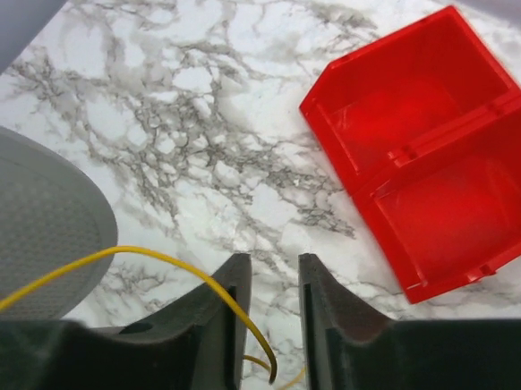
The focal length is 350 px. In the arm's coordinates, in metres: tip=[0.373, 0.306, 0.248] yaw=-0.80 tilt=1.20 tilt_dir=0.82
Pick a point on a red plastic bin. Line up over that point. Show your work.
Red plastic bin: pixel (454, 167)
Going straight down, the gripper lands at: (308, 306)
Offset right in the picture ≈ 0.165 m
Offset up in the picture ≈ 0.144 m
Picture right, in the arm's axes = (cos(yaw), sin(yaw)) = (cos(-0.80), sin(-0.80)) = (0.697, -0.717)
Picture up, in the arm's axes = (-sin(yaw), cos(yaw)) = (0.717, 0.697)
Move = offset right × picture right + offset up × picture up = 0.165 × (0.697, -0.717) + 0.144 × (0.717, 0.697) = (0.218, -0.018) m
Target = tip + move = (0.373, 0.306) + (0.218, -0.018) = (0.591, 0.288) m
Distance to move = √(0.218² + (-0.018)²) = 0.219 m
Lined up to begin with (within 0.02 m)? 0.219 ≥ 0.02, so no
